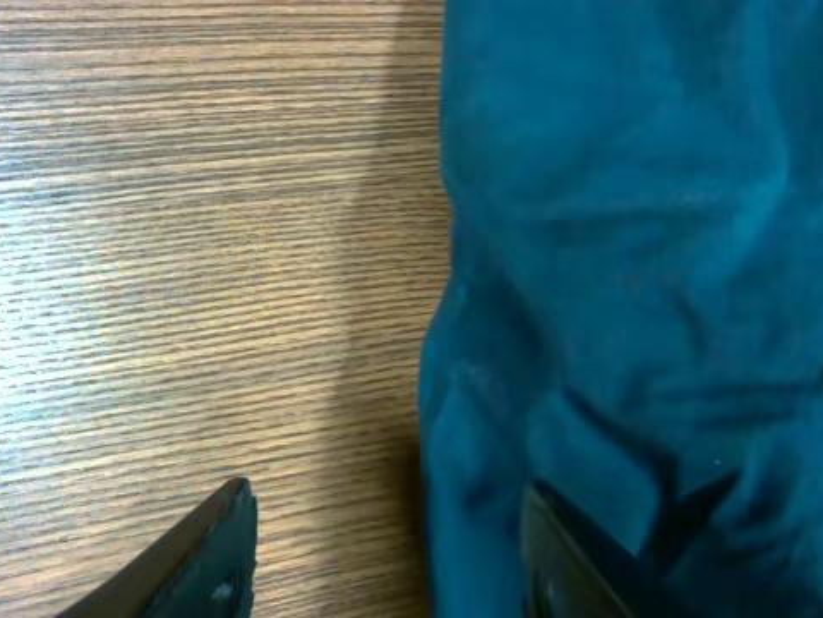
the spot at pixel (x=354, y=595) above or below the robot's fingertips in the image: below
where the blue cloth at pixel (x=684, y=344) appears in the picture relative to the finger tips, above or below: above
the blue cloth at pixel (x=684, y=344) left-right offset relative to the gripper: right 0.091 metres
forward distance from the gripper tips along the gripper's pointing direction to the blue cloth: 0.080 metres
